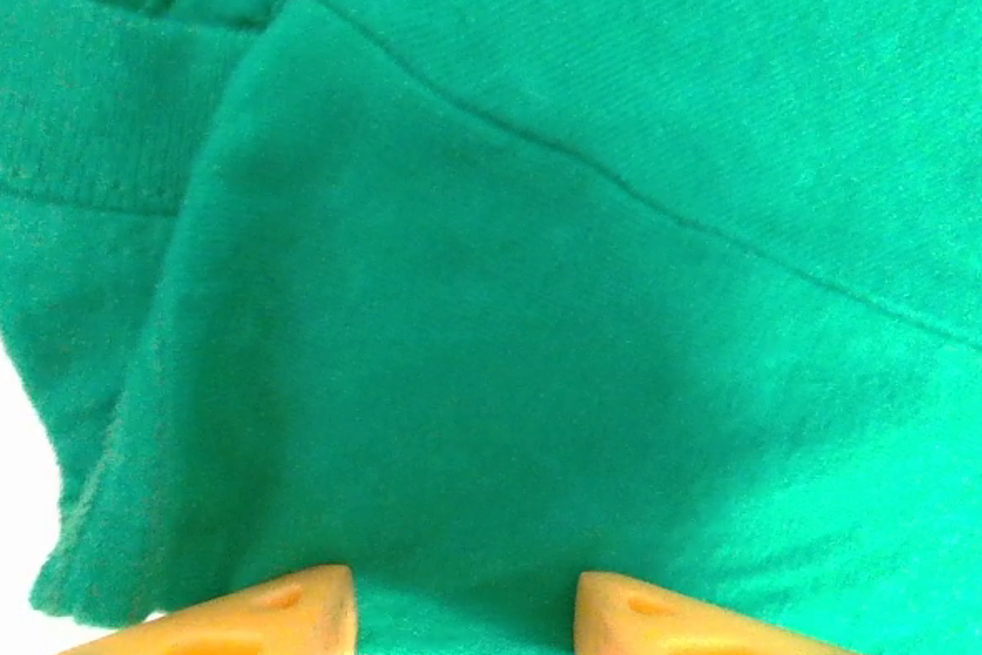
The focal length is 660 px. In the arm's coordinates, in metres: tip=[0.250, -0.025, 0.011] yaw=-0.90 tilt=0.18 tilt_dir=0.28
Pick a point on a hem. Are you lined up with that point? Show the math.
Hem: at (471, 642)
Spot straight below the gripper: (464, 601)
Error right in the image ≈ 0.001 m
Error up in the image ≈ -0.006 m
Image right, in the arm's axes = (cos(yaw), sin(yaw)) = (cos(-0.90), sin(-0.90)) = (0.622, -0.783)
Image up, in the arm's axes = (-sin(yaw), cos(yaw)) = (0.783, 0.622)
Move = error right × image right + error up × image up = 0.001 × (0.622, -0.783) + (-0.006) × (0.783, 0.622) = (-0.004, -0.005) m
New position = tip + move = (0.250, -0.025) + (-0.004, -0.005) = (0.246, -0.030) m
Length of the move = √((-0.004)² + (-0.005)²) = 0.006 m
Lined up (within 0.02 m)? 0.006 < 0.02, so yes
